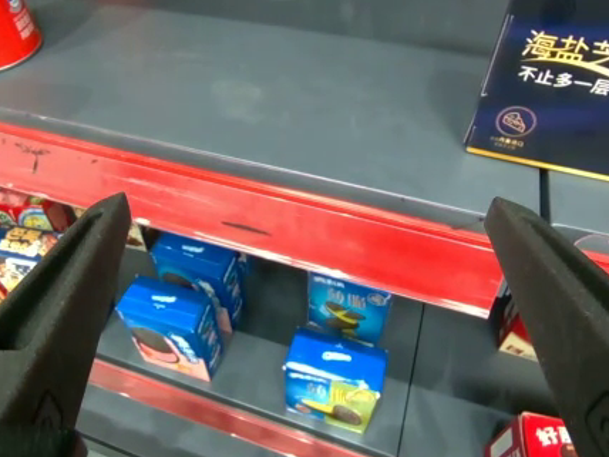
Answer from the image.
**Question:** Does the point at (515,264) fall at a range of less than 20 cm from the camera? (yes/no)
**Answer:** Yes

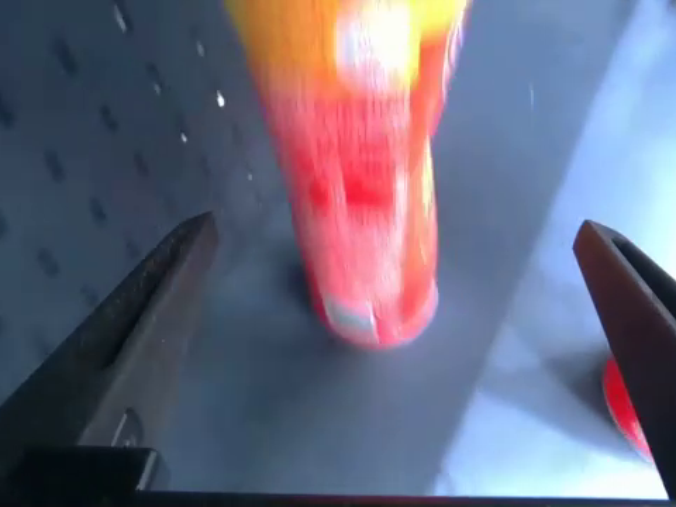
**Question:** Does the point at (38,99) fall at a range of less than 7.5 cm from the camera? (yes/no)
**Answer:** No

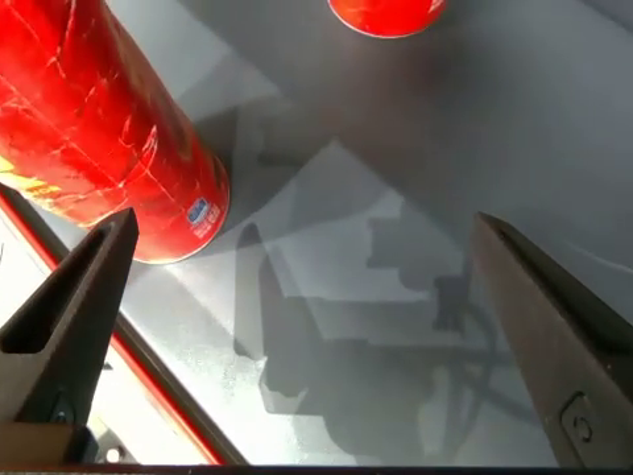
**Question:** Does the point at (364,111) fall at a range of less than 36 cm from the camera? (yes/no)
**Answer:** Yes

